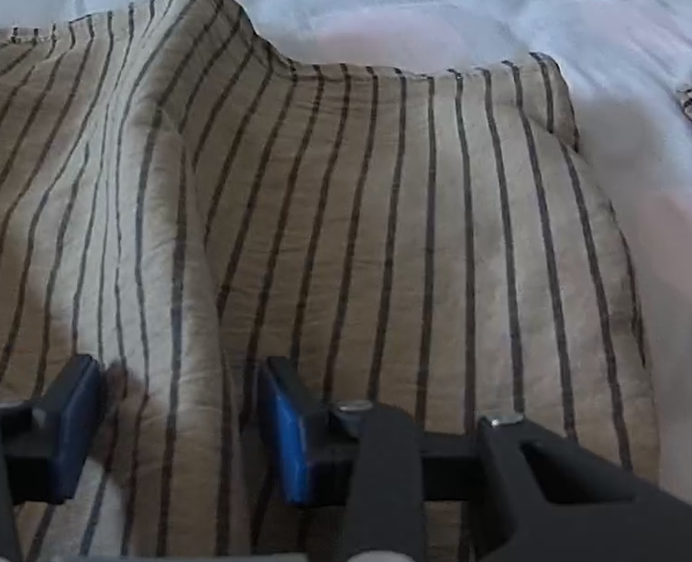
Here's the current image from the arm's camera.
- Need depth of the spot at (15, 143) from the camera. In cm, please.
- 19.3 cm or so.
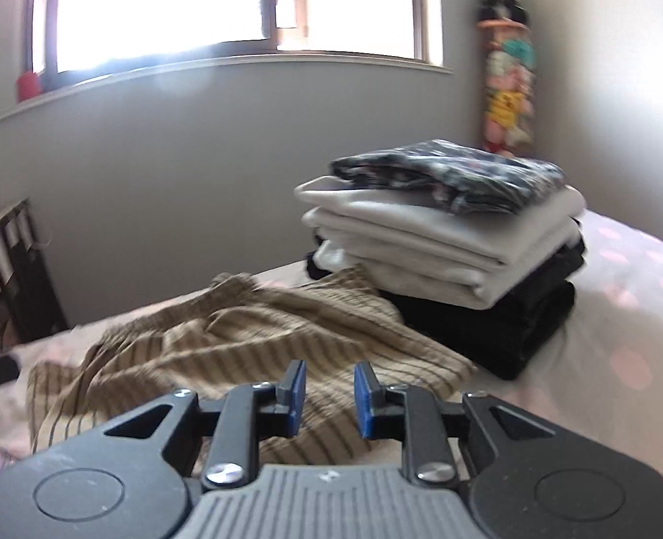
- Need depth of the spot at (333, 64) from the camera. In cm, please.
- 122.5 cm or so.
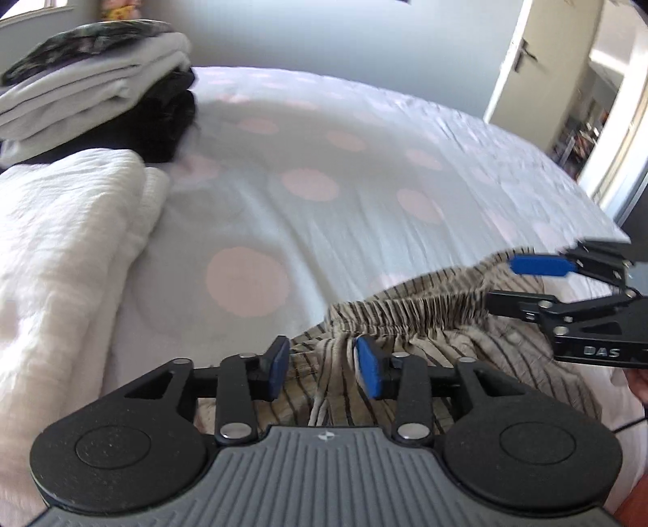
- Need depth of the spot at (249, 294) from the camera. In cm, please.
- 23.9 cm or so.
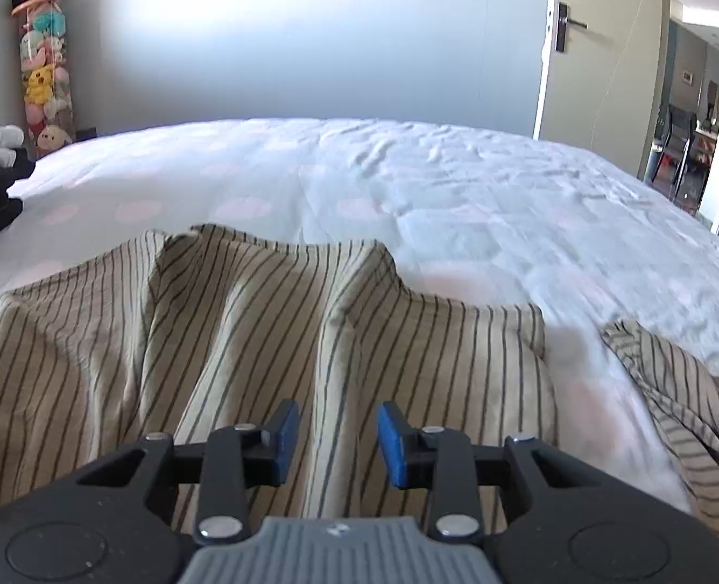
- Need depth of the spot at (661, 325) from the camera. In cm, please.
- 32.7 cm or so.
